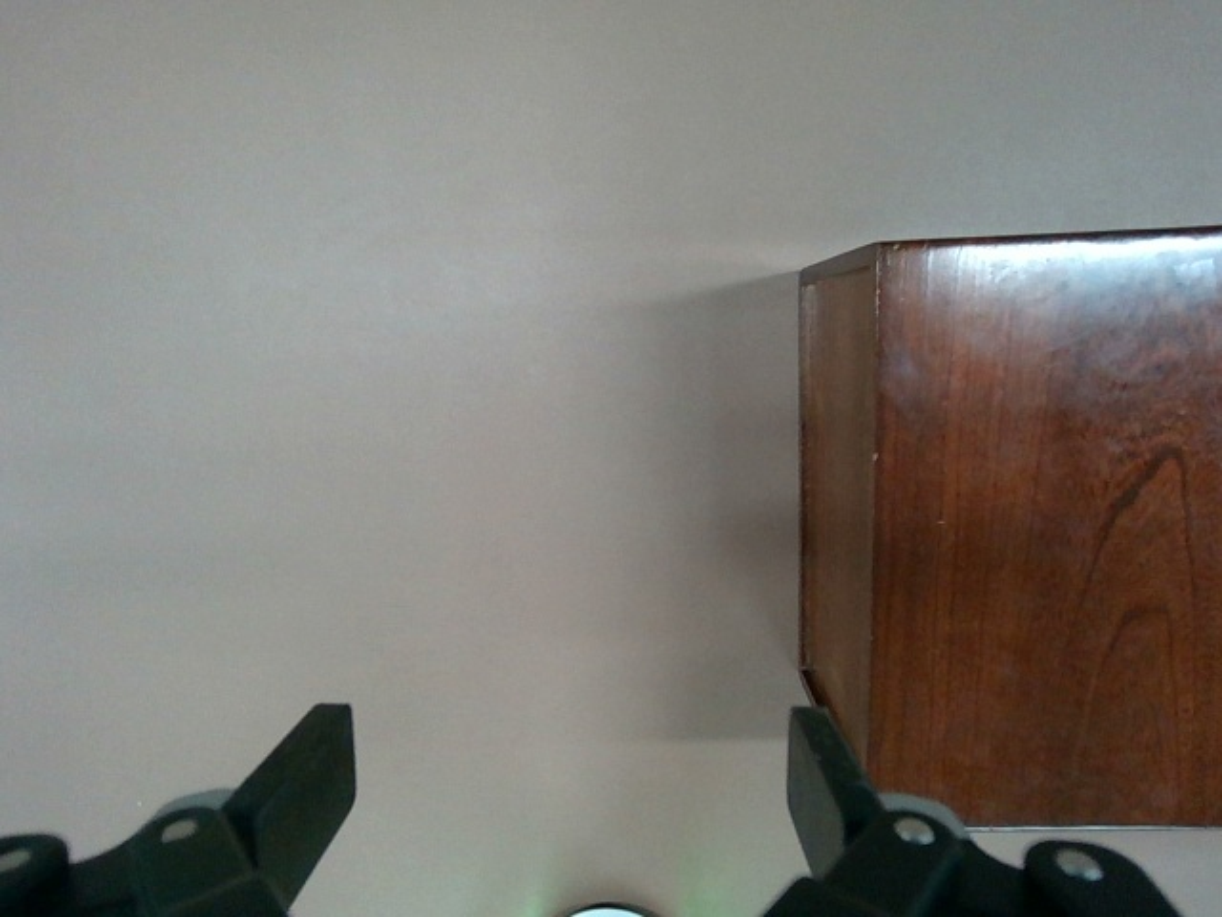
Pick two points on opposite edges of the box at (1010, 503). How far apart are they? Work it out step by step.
Physical size ≈ 33.8 cm
Opposite edges: (1010, 239), (1010, 824)
Apparent size = 824 - 239 = 585 px
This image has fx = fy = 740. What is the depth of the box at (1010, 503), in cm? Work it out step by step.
Depth = focal length * physical size / apparent size = 740 * 33.8 / 585 = 42.8 cm
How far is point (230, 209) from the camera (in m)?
0.60
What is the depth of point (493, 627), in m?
0.66
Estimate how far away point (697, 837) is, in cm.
69.0
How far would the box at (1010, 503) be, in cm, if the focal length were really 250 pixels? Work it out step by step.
Depth = focal length * physical size / apparent size = 250 * 33.8 / 585 = 14.4 cm
